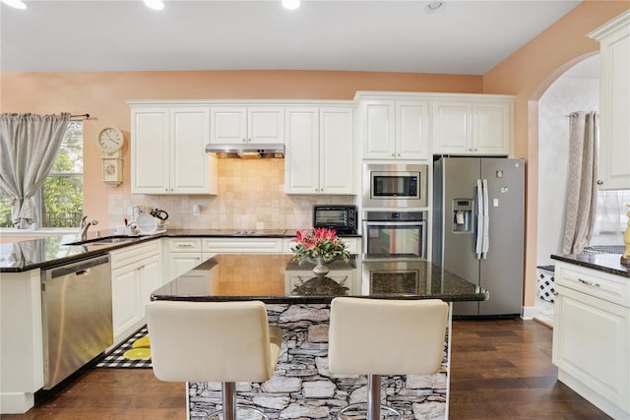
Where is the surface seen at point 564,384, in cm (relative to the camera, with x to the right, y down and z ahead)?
(176, 123, 233)

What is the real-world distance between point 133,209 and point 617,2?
501 cm

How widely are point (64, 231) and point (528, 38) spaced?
5.90 m

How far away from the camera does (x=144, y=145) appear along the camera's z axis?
393cm

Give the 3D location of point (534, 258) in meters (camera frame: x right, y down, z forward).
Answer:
(2.41, 0.53, 3.64)

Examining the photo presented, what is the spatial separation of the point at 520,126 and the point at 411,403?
3296mm

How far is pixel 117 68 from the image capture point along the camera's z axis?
13.6 feet

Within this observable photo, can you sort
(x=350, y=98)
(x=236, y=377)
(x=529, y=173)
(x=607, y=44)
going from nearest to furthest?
(x=236, y=377) < (x=607, y=44) < (x=529, y=173) < (x=350, y=98)

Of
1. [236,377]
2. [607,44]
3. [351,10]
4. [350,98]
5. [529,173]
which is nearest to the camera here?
[236,377]

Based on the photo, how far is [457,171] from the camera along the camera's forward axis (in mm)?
3518

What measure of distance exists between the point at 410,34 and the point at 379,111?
80 centimetres

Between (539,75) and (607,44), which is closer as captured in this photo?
(607,44)

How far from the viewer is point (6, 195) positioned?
4.33 meters

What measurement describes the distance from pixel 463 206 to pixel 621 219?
8.78 feet

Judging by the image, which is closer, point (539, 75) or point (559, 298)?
point (559, 298)

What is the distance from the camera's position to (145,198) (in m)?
4.28

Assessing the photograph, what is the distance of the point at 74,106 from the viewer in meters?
4.23

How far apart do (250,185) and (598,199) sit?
4.60 m

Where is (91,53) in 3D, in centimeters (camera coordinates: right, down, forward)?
(-254, -177, 374)

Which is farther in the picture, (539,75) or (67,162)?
(67,162)

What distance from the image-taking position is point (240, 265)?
2.08 m

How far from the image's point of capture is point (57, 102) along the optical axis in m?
4.23

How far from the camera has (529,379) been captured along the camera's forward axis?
2408 millimetres
